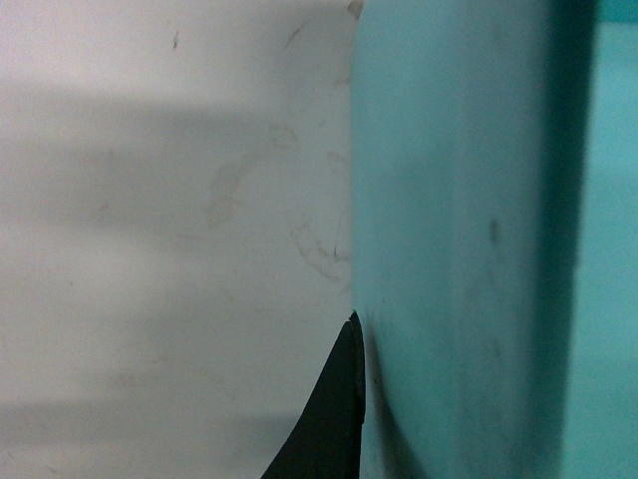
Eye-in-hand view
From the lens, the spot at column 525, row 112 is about 64 mm away.
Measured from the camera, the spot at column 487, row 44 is 60 mm away.
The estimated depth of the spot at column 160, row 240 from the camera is 114 mm.
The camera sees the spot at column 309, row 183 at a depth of 116 mm.
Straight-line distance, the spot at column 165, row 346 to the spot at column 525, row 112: 109 mm.
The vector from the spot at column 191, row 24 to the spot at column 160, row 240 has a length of 58 mm.
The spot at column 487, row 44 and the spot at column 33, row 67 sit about 108 mm from each other.
